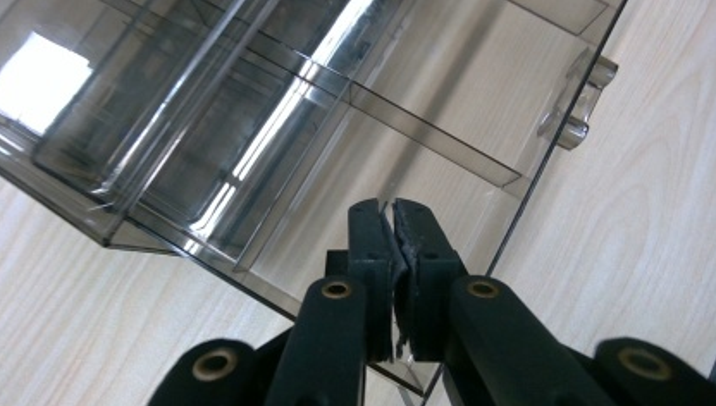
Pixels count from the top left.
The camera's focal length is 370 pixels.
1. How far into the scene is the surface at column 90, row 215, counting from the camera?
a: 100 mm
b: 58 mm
a
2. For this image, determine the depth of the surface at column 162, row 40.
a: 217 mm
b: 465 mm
a
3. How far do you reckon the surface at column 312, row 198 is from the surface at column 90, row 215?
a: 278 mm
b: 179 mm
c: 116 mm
c
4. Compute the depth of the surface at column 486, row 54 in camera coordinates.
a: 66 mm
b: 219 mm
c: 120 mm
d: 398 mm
b
